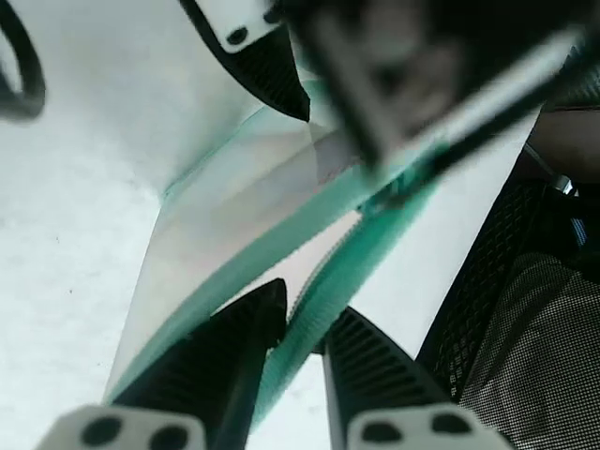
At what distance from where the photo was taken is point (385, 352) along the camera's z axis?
100 millimetres

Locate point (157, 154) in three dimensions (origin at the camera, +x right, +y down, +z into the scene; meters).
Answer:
(-0.094, -0.045, 0.265)

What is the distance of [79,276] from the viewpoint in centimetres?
26.9

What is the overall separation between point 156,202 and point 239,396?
0.687 feet

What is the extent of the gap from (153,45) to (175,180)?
0.08 metres

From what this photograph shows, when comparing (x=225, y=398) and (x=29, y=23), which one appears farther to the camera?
(x=29, y=23)

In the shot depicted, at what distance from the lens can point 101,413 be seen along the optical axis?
0.244 feet

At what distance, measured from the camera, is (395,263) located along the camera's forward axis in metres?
0.41

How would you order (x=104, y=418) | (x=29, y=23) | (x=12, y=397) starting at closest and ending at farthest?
(x=104, y=418) → (x=29, y=23) → (x=12, y=397)

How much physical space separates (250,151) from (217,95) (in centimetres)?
4.1

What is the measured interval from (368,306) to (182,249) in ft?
0.66

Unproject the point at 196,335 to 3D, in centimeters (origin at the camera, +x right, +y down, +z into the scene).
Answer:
(-2.7, 2.7, 10.5)

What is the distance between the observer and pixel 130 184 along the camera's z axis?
0.866ft

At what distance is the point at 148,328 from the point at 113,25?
19.2cm

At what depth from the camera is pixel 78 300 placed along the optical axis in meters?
0.27

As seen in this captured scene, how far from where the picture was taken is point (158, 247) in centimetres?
28.3

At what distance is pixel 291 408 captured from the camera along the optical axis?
409mm

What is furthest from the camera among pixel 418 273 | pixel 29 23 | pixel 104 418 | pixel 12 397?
pixel 418 273

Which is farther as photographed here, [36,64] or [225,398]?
[36,64]

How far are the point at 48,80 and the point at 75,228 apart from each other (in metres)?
0.09

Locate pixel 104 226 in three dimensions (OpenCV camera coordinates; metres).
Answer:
(-0.127, 0.001, 0.265)

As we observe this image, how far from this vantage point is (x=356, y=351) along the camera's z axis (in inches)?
4.01

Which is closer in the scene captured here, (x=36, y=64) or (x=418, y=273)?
(x=36, y=64)
